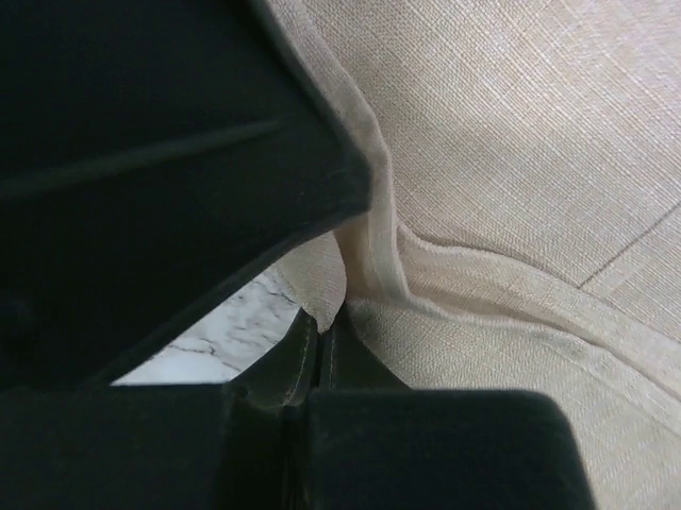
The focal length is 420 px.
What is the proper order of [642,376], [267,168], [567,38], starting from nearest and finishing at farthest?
[267,168] → [567,38] → [642,376]

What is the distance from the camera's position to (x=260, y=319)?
15.9 centimetres

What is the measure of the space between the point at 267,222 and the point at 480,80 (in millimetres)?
85

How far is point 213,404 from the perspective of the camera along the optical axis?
0.035 metres

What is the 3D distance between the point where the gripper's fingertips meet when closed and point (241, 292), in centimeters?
3.4

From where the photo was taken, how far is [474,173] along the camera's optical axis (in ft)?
0.424

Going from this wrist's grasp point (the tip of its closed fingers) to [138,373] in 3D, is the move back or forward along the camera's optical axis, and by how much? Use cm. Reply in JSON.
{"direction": "forward", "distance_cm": 2.4}

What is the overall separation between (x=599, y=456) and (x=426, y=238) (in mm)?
100

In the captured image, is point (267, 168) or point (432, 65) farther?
point (432, 65)

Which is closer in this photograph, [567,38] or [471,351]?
[567,38]

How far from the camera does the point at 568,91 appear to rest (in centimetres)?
11.9

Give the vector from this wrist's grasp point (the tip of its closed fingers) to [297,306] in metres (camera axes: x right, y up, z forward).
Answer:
(-0.011, 0.001, 0.006)

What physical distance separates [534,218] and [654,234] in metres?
0.036

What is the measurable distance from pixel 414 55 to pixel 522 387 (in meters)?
0.113

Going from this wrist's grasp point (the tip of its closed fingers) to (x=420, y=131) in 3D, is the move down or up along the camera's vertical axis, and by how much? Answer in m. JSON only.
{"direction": "up", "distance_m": 0.058}

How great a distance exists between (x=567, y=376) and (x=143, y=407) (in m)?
0.144

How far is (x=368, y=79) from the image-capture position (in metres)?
0.126

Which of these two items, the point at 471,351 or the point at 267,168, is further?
the point at 471,351

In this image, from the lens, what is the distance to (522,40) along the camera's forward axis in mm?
117

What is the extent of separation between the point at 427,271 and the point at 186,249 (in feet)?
0.287

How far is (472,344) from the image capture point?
0.141m

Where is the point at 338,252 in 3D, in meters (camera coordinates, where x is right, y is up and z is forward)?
(-0.001, 0.002, 0.131)

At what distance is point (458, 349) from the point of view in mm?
142

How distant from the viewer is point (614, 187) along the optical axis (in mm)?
124

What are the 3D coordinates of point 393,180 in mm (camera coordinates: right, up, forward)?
(14, 22, 121)

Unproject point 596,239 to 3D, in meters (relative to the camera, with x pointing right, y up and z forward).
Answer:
(0.079, 0.005, 0.129)

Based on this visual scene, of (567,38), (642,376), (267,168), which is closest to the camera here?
(267,168)
